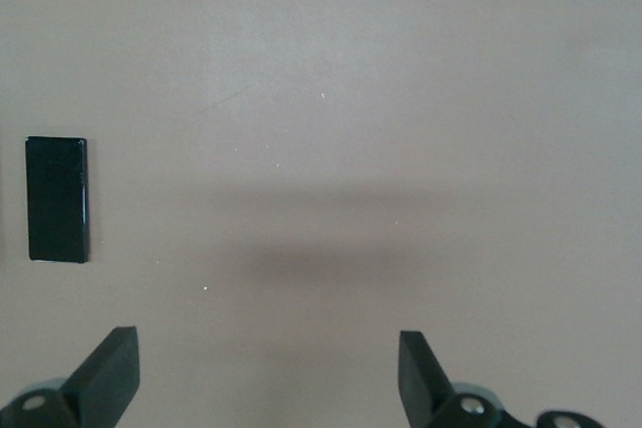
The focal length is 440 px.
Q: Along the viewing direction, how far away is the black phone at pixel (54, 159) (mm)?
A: about 543mm
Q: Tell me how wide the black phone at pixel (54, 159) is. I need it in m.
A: about 0.077m
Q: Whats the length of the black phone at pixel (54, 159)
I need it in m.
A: about 0.156m
